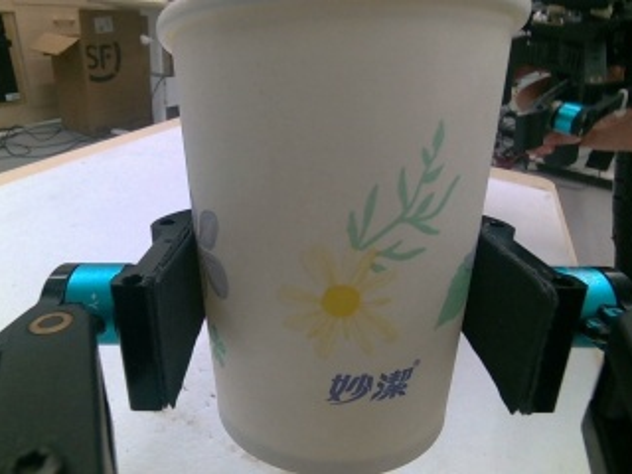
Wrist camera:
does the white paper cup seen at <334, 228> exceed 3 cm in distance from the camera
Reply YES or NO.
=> YES.
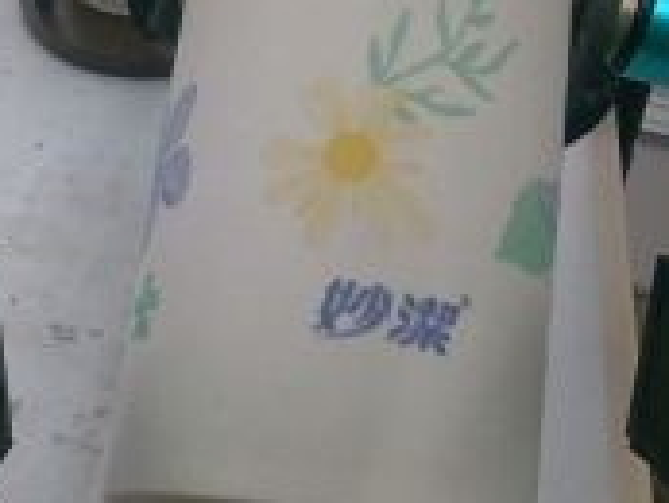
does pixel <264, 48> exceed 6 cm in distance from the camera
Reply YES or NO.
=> YES.
